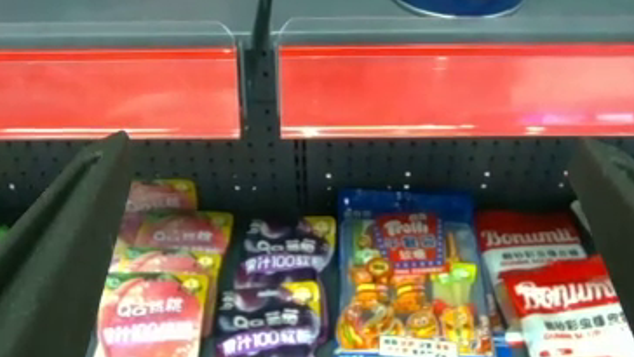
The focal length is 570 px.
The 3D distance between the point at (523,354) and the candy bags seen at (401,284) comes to 13.8 cm.
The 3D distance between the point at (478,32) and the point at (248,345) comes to 42.4 cm.
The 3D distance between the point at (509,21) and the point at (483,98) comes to 3.8 cm.
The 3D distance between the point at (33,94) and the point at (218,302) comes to 40.2 cm.
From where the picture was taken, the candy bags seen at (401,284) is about 59.9 cm away.
